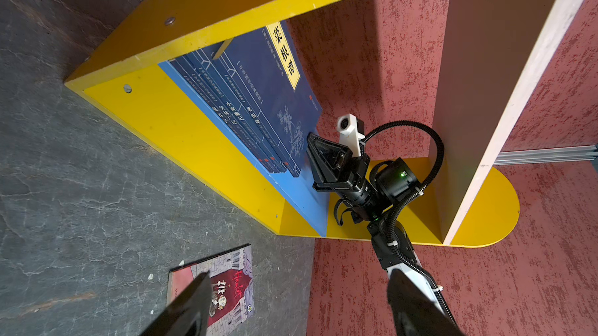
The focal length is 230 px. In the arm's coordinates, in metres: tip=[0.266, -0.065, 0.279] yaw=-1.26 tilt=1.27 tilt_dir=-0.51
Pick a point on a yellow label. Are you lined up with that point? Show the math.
Yellow label: at (279, 40)
Spot straight below the gripper: (9, 250)
Gap right in the picture ≈ 0.117 m
Gap up in the picture ≈ 0.225 m
Picture right, in the arm's axes = (cos(yaw), sin(yaw)) = (cos(-1.26), sin(-1.26)) = (0.306, -0.952)
Picture up, in the arm's axes = (-sin(yaw), cos(yaw)) = (0.952, 0.306)
Move = gap right · picture right + gap up · picture up = 0.117 · (0.306, -0.952) + 0.225 · (0.952, 0.306) = (0.250, -0.043) m
Goal = tip + move = (0.266, -0.065) + (0.250, -0.043) = (0.516, -0.108) m
Distance to move = √(0.250² + (-0.043)²) = 0.254 m
Lined up (within 0.02 m)? 0.254 ≥ 0.02, so no
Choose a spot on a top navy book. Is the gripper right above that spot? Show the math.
Top navy book: at (259, 59)
Spot straight below the gripper: (9, 250)
Gap right in the picture ≈ 0.087 m
Gap up in the picture ≈ 0.181 m
Picture right, in the arm's axes = (cos(yaw), sin(yaw)) = (cos(-1.26), sin(-1.26)) = (0.306, -0.952)
Picture up, in the arm's axes = (-sin(yaw), cos(yaw)) = (0.952, 0.306)
Move = gap right · picture right + gap up · picture up = 0.087 · (0.306, -0.952) + 0.181 · (0.952, 0.306) = (0.199, -0.027) m
Goal = tip + move = (0.266, -0.065) + (0.199, -0.027) = (0.465, -0.092) m
Distance to move = √(0.199² + (-0.027)²) = 0.201 m
Lined up (within 0.02 m)? 0.201 ≥ 0.02, so no
